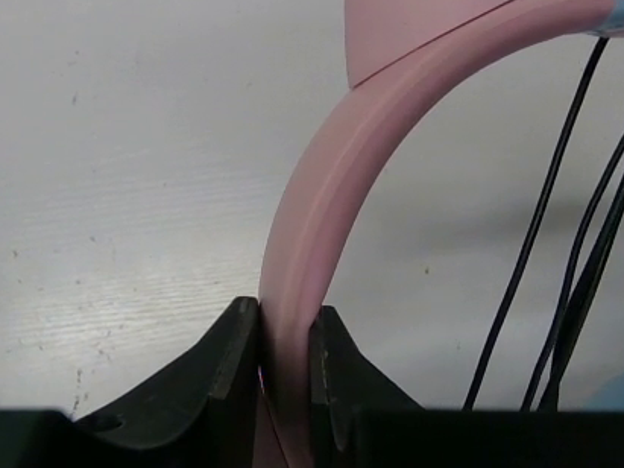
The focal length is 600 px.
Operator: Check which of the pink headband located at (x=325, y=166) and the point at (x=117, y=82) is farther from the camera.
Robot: The point at (x=117, y=82).
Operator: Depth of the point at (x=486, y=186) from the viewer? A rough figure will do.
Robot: 16 in.
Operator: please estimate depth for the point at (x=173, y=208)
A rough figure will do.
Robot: 15 in.
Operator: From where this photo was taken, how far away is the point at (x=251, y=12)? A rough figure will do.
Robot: 16 in.
